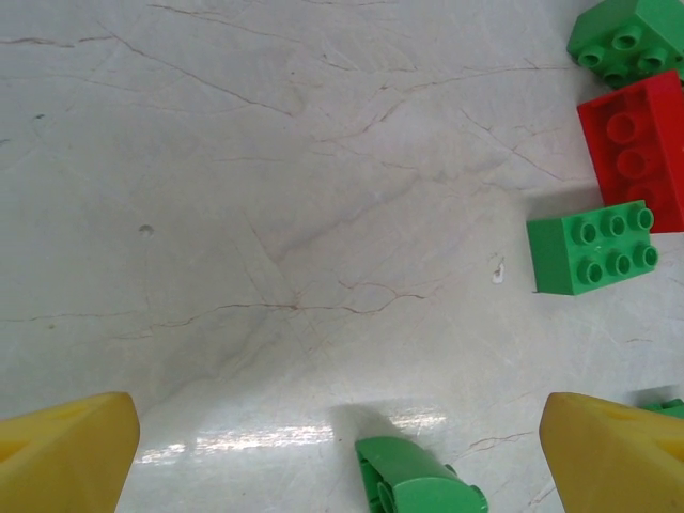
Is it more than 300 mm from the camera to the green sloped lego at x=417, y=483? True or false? False.
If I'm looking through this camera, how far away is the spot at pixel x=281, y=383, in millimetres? About 146 mm.
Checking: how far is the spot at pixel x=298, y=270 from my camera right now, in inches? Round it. About 6 in.
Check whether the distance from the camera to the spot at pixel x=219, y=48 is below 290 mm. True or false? True.
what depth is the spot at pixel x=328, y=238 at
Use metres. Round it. About 0.15 m.
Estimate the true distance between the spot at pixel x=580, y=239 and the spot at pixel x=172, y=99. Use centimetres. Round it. About 16 cm.
